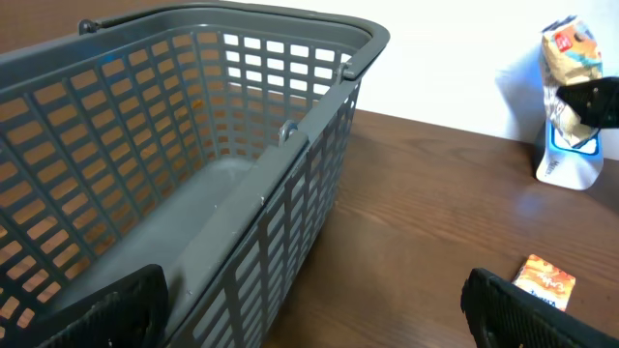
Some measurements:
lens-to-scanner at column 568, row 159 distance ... 53 cm
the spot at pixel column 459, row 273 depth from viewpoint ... 42 cm
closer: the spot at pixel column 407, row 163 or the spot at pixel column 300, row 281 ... the spot at pixel column 300, row 281
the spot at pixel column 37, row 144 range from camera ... 29 cm
